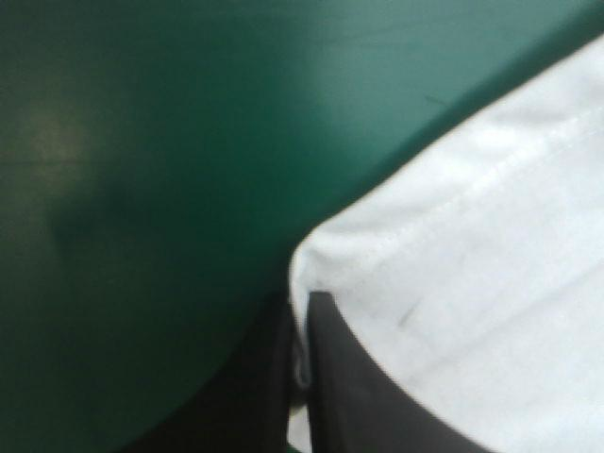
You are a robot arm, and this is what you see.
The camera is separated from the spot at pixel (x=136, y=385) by 0.124 metres.
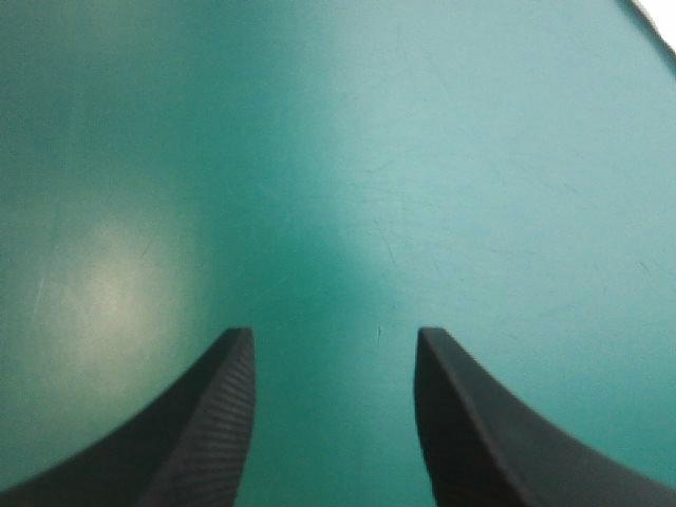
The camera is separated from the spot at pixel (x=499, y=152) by 0.292 metres.
